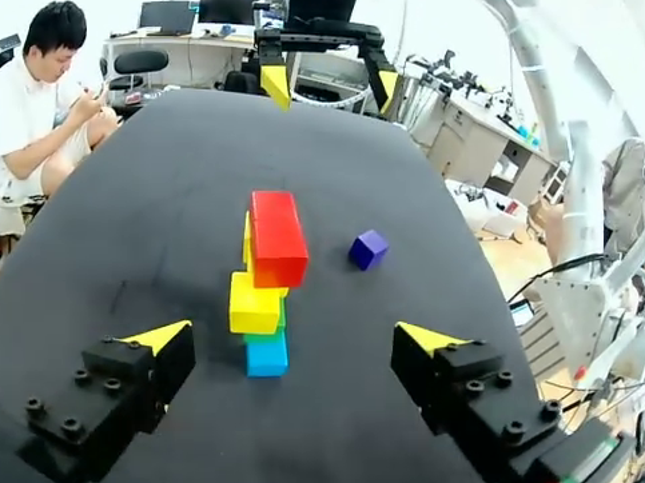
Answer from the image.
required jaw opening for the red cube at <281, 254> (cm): 3.1
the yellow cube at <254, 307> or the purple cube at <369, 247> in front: yellow cube
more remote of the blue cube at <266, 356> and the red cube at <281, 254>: blue cube
